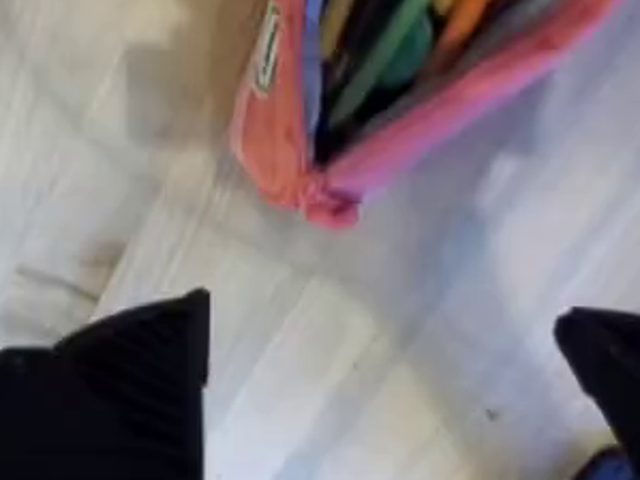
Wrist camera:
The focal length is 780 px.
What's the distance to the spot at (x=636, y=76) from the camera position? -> around 383 millimeters
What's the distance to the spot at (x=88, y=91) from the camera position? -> around 358 millimeters
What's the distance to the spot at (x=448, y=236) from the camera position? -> around 404 millimeters
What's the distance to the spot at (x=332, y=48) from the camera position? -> around 320 millimeters
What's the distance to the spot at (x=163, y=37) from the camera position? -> around 353 millimeters
